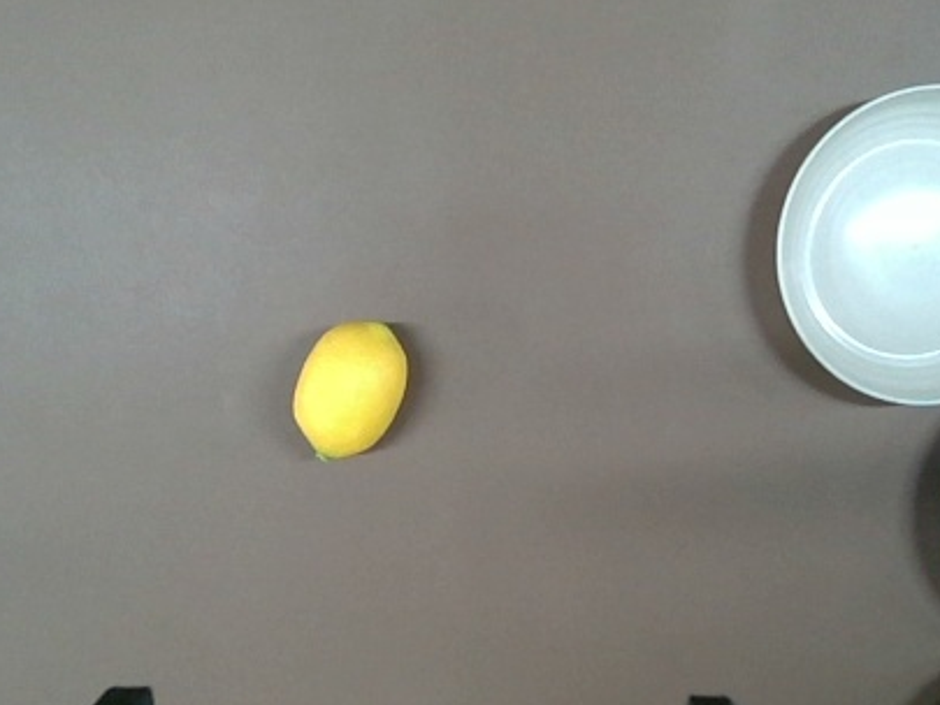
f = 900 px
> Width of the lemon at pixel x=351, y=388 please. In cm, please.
6.8 cm
